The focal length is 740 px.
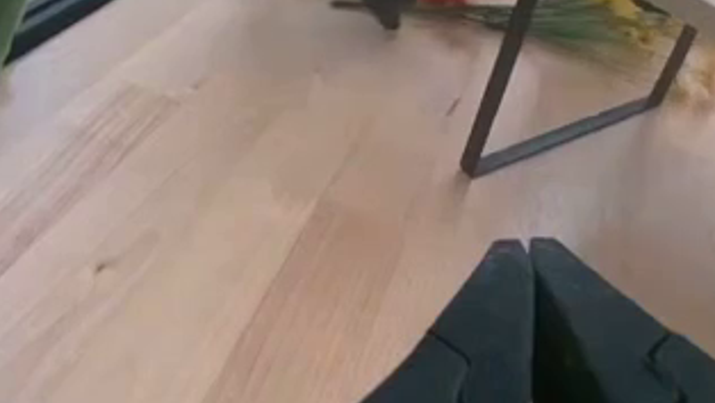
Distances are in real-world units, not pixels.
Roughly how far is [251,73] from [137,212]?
13.7 cm

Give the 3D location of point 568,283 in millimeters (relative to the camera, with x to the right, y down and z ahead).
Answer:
(25, 10, 88)

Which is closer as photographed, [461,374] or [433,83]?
[461,374]

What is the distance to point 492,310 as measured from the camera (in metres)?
0.08

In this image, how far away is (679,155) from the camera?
465mm

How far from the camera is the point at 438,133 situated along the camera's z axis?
0.43 metres

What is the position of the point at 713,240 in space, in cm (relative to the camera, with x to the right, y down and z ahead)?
(20.2, 2.2, 40.1)

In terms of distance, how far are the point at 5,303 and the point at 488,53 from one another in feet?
1.15

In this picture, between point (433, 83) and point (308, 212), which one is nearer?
point (308, 212)

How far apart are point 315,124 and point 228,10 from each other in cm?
13.4

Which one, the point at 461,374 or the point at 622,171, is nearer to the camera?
the point at 461,374

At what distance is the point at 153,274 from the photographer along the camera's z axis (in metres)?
0.32

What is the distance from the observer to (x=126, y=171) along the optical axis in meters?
0.36

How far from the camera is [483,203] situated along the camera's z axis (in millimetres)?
391

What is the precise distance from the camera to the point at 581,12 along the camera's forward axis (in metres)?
0.56

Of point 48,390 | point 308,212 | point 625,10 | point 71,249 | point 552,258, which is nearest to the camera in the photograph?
point 552,258

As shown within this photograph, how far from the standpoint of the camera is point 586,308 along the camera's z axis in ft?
0.26

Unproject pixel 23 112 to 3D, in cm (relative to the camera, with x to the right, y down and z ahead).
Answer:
(-16.2, -4.4, 38.6)

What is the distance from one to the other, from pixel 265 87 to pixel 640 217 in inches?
9.00

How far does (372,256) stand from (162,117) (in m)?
0.14

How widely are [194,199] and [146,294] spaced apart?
0.06m

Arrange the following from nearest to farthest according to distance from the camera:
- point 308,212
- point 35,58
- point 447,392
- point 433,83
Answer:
point 447,392 < point 308,212 < point 35,58 < point 433,83

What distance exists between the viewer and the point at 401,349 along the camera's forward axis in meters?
0.31
